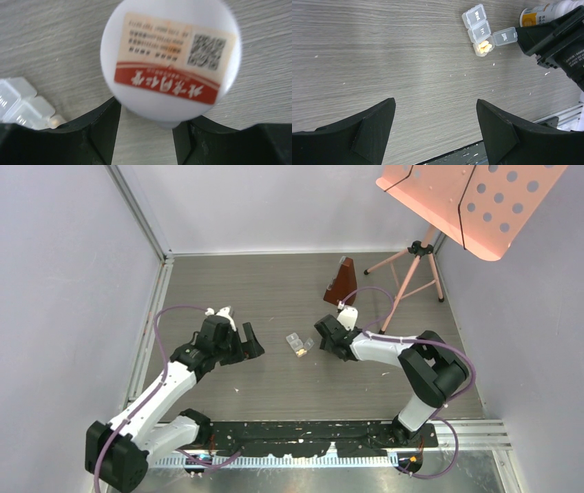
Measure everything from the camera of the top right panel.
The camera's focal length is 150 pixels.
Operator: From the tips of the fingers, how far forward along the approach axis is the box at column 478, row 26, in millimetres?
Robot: Roughly 163mm.
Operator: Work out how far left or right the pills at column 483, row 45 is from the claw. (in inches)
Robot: From here, 4in to the right.
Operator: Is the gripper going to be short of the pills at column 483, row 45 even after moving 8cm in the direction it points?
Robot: Yes
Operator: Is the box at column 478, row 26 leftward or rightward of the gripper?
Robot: Right, I think.
